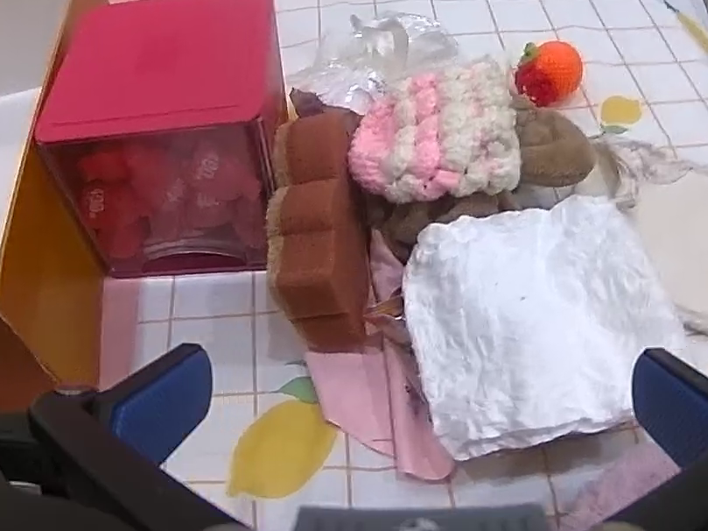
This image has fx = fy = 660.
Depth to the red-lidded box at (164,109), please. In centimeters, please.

Roughly 28.5 cm.

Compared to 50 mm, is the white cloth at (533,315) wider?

Yes.

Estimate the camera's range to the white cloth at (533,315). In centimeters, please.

Roughly 28.2 cm.

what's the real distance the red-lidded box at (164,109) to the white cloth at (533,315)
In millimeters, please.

Roughly 192 mm.

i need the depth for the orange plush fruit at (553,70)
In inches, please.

Roughly 17.6 in.

